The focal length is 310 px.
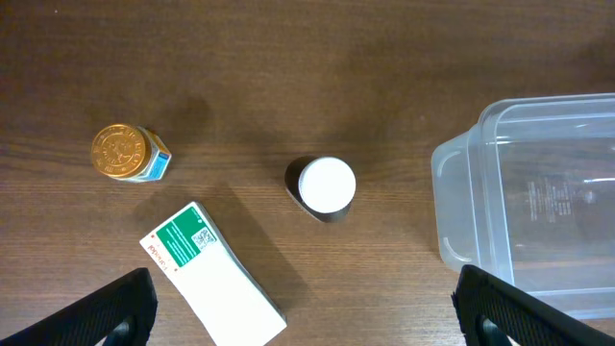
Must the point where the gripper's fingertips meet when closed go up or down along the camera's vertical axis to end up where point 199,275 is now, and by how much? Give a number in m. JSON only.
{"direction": "down", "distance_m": 0.043}

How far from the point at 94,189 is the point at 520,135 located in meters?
0.38

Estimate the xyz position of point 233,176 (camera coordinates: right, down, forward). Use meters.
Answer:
(-0.066, 0.002, 0.274)

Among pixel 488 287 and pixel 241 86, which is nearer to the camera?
pixel 488 287

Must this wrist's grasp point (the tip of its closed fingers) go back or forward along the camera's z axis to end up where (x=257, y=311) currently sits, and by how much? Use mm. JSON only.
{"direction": "forward", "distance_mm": 141}

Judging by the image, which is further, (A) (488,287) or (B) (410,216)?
(B) (410,216)

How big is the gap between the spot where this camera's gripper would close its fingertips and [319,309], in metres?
0.19

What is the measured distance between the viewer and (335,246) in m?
0.27

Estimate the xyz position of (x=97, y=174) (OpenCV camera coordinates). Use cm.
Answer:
(-18.3, 0.1, 26.7)

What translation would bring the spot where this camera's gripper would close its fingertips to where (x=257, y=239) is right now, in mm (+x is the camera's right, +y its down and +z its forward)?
(-44, 23, 174)

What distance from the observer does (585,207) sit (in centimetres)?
28.9

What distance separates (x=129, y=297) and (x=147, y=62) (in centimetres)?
25.9

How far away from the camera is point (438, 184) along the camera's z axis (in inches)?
11.17

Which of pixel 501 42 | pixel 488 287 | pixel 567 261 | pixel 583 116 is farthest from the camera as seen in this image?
pixel 501 42

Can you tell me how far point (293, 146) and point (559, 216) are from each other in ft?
0.84

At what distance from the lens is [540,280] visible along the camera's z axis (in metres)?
0.28

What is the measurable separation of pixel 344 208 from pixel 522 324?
4.21 inches

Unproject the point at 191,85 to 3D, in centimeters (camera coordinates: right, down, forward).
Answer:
(-10.6, -8.0, 28.1)

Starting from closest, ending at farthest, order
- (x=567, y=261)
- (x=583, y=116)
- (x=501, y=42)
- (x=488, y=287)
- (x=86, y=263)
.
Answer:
(x=488, y=287)
(x=583, y=116)
(x=86, y=263)
(x=567, y=261)
(x=501, y=42)

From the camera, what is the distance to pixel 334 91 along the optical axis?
0.946 ft

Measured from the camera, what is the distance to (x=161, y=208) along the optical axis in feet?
0.88

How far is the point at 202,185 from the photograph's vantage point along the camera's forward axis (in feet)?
0.89

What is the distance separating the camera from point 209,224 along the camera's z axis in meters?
0.24

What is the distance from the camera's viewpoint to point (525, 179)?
0.29 m

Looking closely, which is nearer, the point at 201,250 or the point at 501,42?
the point at 201,250

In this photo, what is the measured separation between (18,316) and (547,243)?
18.03 inches

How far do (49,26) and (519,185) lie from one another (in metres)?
0.45
